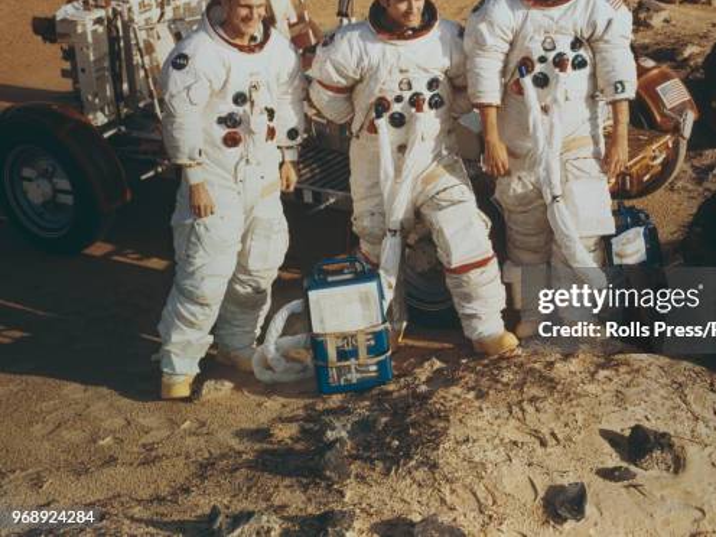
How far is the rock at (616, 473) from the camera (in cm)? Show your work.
Endpoints: (597, 476), (634, 472)
Real size ≈ 17.0 cm
Size in the image = √((634 − 597)² + (476 − 472)²) = 37 px
Focal length ≈ 1130 px
Distance from the camera = focal length × real size ÷ size in the image = 1130 × 17.0 ÷ 37 = 519.2 cm
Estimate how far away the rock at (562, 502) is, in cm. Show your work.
Endpoints: (542, 502), (587, 502)
Real size ≈ 19.7 cm
Size in the image = 587 − 542 = 45 px
Distance from the camera = focal length × real size ÷ size in the image = 1130 × 19.7 ÷ 45 = 494.7 cm
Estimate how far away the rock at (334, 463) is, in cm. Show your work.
Endpoints: (336, 441), (336, 482)
Real size ≈ 18.7 cm
Size in the image = 482 − 441 = 41 px
Distance from the camera = focal length × real size ÷ size in the image = 1130 × 18.7 ÷ 41 = 515.4 cm
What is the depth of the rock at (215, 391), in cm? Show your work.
Endpoints: (194, 390), (233, 390)
Real size ≈ 20.1 cm
Size in the image = 233 − 194 = 39 px
Distance from the camera = focal length × real size ÷ size in the image = 1130 × 20.1 ÷ 39 = 582.4 cm
